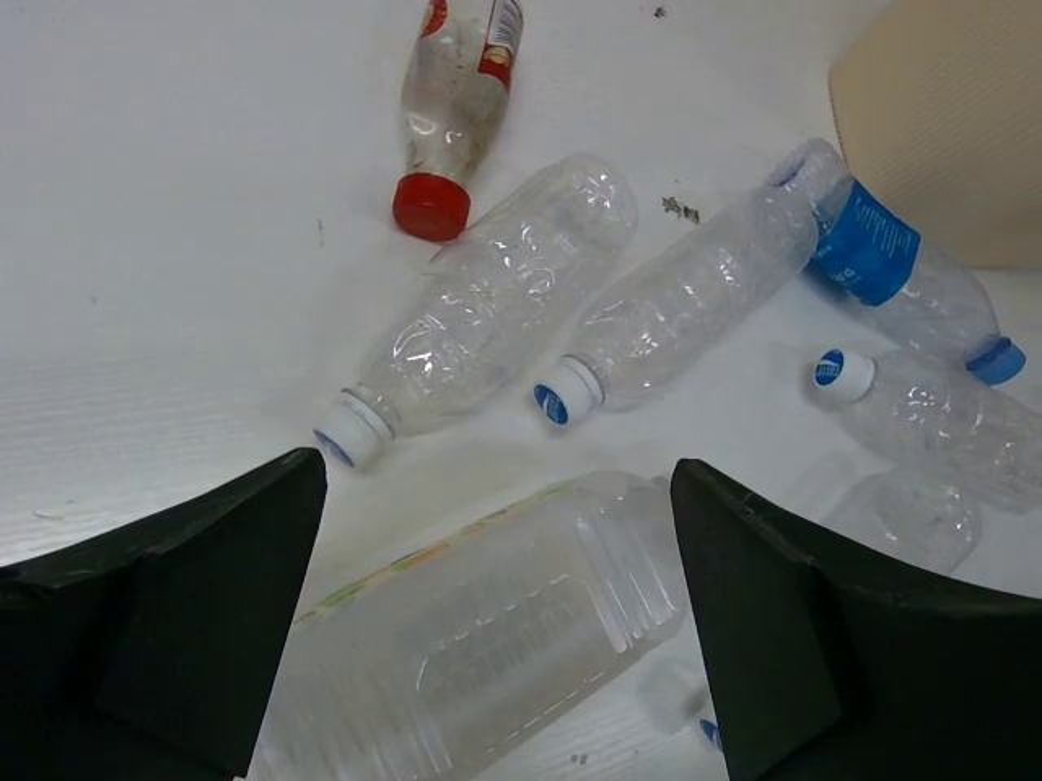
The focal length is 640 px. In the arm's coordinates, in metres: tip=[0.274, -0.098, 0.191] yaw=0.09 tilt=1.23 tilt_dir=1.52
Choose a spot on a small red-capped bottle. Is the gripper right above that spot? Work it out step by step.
Small red-capped bottle: pixel (461, 69)
Going straight down, the gripper lands at: (377, 541)
Offset right in the picture ~ 0.017 m
Offset up in the picture ~ 0.244 m
Picture right, in the arm's axes = (cos(yaw), sin(yaw)) = (cos(0.09), sin(0.09)) = (0.996, 0.090)
Picture up, in the arm's axes = (-sin(yaw), cos(yaw)) = (-0.090, 0.996)
Move = offset right * picture right + offset up * picture up = 0.017 * (0.996, 0.090) + 0.244 * (-0.090, 0.996) = (-0.005, 0.245) m
Target = tip + move = (0.274, -0.098) + (-0.005, 0.245) = (0.269, 0.147) m
Length of the move = sqrt((-0.005)**2 + 0.245**2) = 0.245 m
Lined up (within 0.02 m)? 0.245 >= 0.02, so no
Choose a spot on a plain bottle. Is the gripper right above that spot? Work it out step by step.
Plain bottle: pixel (500, 288)
Going straight down, the gripper lands at: (377, 541)
Offset right in the picture ~ 0.047 m
Offset up in the picture ~ 0.125 m
Picture right, in the arm's axes = (cos(yaw), sin(yaw)) = (cos(0.09), sin(0.09)) = (0.996, 0.090)
Picture up, in the arm's axes = (-sin(yaw), cos(yaw)) = (-0.090, 0.996)
Move = offset right * picture right + offset up * picture up = 0.047 * (0.996, 0.090) + 0.125 * (-0.090, 0.996) = (0.036, 0.129) m
Target = tip + move = (0.274, -0.098) + (0.036, 0.129) = (0.310, 0.031) m
Length of the move = sqrt(0.036**2 + 0.129**2) = 0.134 m
Lined up (within 0.02 m)? 0.134 >= 0.02, so no
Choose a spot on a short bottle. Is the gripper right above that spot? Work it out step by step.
Short bottle: pixel (917, 410)
Going straight down, the gripper lands at: (377, 541)
Offset right in the picture ~ 0.328 m
Offset up in the picture ~ 0.091 m
Picture right, in the arm's axes = (cos(yaw), sin(yaw)) = (cos(0.09), sin(0.09)) = (0.996, 0.090)
Picture up, in the arm's axes = (-sin(yaw), cos(yaw)) = (-0.090, 0.996)
Move = offset right * picture right + offset up * picture up = 0.328 * (0.996, 0.090) + 0.091 * (-0.090, 0.996) = (0.318, 0.120) m
Target = tip + move = (0.274, -0.098) + (0.318, 0.120) = (0.592, 0.022) m
Length of the move = sqrt(0.318**2 + 0.120**2) = 0.340 m
Lined up (within 0.02 m)? 0.340 >= 0.02, so no
